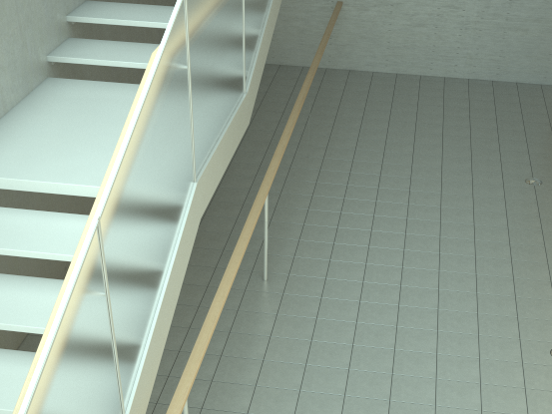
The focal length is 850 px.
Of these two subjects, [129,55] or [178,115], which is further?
[129,55]

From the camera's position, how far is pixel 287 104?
11245mm

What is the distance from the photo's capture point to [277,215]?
8460mm

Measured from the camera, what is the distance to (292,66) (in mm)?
12596

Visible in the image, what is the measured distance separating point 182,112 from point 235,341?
7.66 ft

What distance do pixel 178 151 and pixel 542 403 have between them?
10.3 feet

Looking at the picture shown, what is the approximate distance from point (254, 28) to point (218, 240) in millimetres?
2079

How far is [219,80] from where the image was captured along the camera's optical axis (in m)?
5.57

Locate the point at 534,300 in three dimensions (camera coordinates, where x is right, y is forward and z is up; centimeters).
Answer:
(217, 712, -77)

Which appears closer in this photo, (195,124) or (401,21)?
(195,124)

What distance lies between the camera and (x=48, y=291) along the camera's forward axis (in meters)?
4.68

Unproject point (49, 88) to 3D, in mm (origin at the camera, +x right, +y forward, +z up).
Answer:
(-1651, 6655, 821)

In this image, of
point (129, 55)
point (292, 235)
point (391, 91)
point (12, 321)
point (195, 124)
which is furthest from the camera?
point (391, 91)

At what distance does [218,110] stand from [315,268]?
2.35 m

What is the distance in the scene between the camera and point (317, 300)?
7067 millimetres

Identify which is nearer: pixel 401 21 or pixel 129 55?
pixel 129 55

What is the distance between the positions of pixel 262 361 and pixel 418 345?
4.05ft

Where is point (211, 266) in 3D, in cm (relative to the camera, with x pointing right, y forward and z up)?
(-57, 754, -52)

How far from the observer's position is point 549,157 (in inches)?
390

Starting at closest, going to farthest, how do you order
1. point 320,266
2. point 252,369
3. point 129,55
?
1. point 252,369
2. point 129,55
3. point 320,266

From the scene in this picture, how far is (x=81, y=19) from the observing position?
720 centimetres

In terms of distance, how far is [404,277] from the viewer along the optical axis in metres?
7.43

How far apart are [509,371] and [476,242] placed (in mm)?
2030
